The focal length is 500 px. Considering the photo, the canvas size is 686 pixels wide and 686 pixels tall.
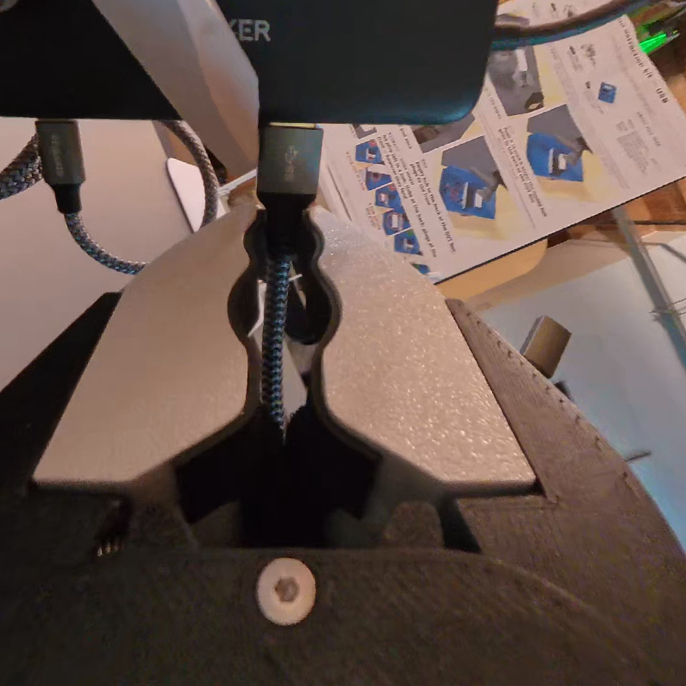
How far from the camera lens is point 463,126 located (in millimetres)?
577

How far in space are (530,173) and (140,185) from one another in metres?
0.447

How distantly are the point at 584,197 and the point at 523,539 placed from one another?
2.081 feet

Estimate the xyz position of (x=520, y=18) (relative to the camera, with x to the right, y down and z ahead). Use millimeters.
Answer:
(218, -399, 580)

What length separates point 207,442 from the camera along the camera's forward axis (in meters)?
0.070

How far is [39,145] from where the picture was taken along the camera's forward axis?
0.336 feet

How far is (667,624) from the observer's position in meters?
0.062

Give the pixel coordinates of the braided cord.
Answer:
(274, 334)

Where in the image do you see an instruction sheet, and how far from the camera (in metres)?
(528, 140), 0.596 metres

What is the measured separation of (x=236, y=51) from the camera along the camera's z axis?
0.086m

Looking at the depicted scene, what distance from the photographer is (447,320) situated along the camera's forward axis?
94mm

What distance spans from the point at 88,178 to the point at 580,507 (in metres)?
0.377

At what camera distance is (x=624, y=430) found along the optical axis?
5.061 meters

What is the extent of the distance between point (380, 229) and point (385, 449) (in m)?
0.521

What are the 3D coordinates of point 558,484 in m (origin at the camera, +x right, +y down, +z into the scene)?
(0.027, 0.017, 0.073)

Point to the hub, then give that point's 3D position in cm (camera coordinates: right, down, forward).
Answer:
[366, 30], at (0.5, -6.8, 9.9)

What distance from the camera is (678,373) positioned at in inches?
193.93
